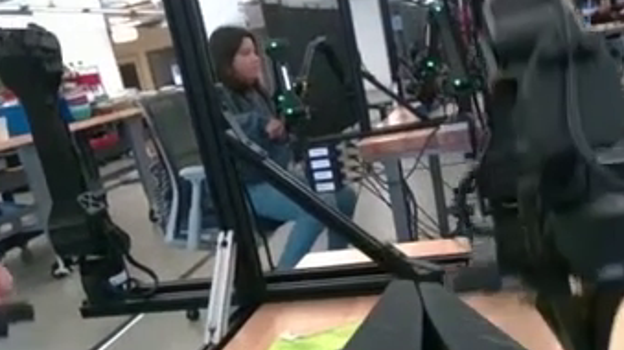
Q: the depth at point column 81, row 56?
A: 5539 mm.
Q: Give the depth of point column 214, row 194 relative to the camera.
A: 795 mm.
Q: point column 450, row 303 or point column 496, row 260 nearer to camera
A: Point column 450, row 303.
